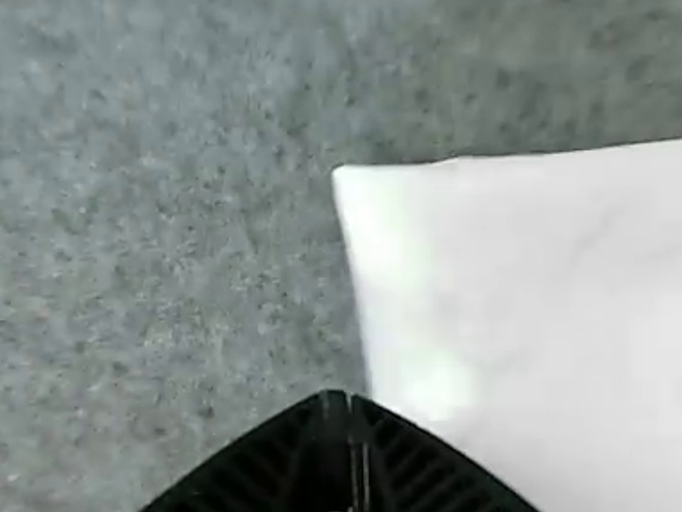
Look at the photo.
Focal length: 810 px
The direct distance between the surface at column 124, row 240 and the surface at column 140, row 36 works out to 0.05 m.
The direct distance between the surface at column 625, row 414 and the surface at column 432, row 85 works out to 0.09 m.
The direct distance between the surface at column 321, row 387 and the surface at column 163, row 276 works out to 0.05 m.
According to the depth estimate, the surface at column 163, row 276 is 0.20 m from the camera.
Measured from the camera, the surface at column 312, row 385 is 0.20 m away.
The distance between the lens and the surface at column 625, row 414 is 0.17 m.
